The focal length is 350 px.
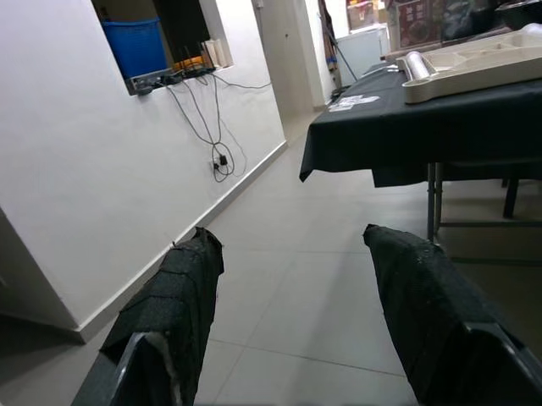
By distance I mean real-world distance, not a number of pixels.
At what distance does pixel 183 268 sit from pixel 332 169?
2.160 feet

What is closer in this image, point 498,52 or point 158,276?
point 158,276

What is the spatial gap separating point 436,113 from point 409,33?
122.6 cm

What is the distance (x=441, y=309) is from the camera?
2.63 inches

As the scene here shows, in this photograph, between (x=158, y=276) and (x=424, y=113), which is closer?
(x=158, y=276)

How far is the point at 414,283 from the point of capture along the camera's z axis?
76mm

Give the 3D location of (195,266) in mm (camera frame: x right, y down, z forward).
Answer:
(-19, 15, 82)

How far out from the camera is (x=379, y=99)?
77.1 cm

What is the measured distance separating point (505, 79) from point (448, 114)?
0.454 ft

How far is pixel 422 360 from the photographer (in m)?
0.073

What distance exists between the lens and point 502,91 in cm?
59.3

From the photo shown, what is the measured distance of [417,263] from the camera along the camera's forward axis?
0.249 feet

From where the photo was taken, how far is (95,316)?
4.845 feet

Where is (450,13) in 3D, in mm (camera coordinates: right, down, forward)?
(769, -836, 1495)

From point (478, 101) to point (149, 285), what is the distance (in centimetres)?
66.2

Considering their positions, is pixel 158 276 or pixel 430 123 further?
pixel 430 123

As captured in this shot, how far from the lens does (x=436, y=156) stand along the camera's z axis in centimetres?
63.4

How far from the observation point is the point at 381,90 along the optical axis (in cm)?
85.1

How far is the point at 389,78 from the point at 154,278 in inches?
40.95

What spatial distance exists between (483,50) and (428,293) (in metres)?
1.014

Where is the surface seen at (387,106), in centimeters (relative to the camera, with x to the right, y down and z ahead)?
(22.9, -19.7, 69.4)
